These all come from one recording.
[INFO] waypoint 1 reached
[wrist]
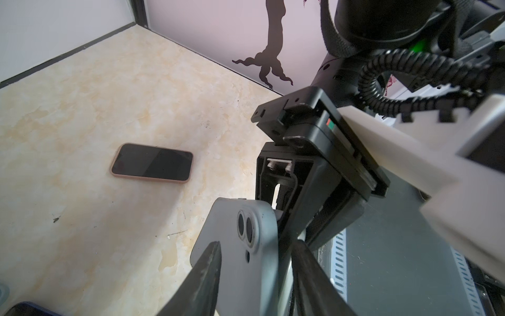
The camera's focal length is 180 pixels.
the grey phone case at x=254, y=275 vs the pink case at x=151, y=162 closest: the grey phone case
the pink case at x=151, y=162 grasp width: 7.0 cm
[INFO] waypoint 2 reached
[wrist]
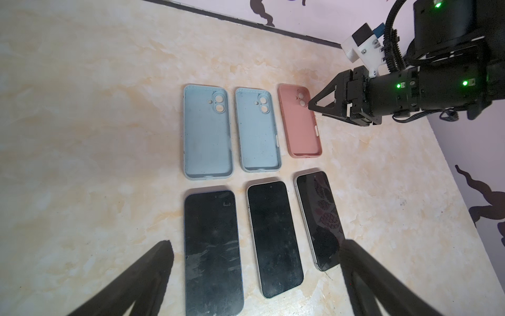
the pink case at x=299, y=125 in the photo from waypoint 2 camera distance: 36.4 cm
